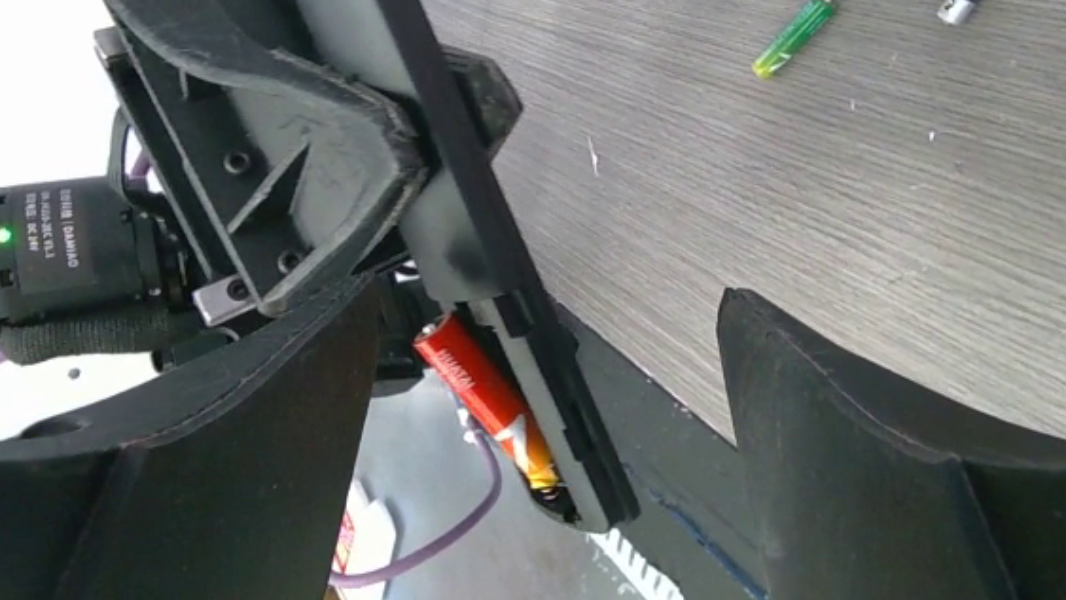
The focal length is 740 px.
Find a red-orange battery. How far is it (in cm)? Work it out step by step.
Pixel: (485, 402)
Endpoints: (431, 325), (563, 491)
Size in pixels = sqrt((563 - 431)**2 + (491 - 325)**2) = 212 px
True size ~ 4.6 cm
Distance from the camera = focal length * true size / size in pixels = 740 * 4.6 / 212 = 16.1 cm
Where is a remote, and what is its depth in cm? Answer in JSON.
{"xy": [379, 4], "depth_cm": 13.1}
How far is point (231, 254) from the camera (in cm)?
18.7
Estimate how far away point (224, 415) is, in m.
0.081
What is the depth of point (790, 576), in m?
0.103
